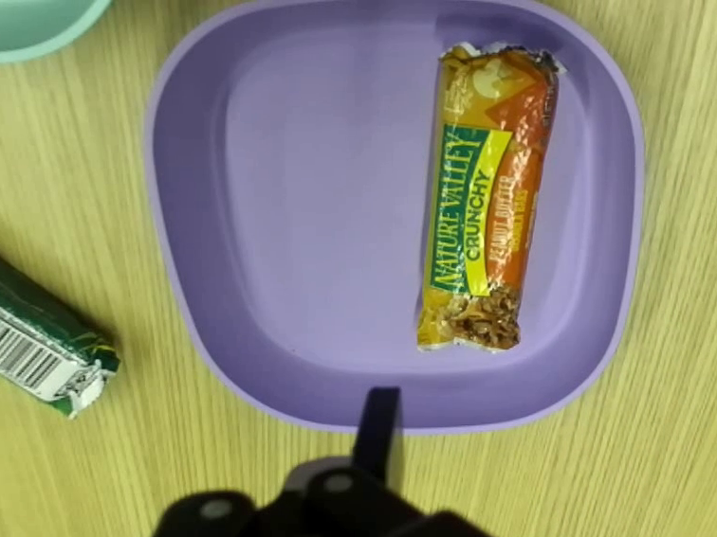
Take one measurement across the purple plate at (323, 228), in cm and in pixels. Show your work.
Actual span: about 18.7 cm
Edges: (155, 217), (640, 217)
Apparent span = 640 - 155 = 485 px
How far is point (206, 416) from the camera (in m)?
0.367
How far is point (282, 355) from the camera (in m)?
0.326
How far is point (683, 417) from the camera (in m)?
0.352
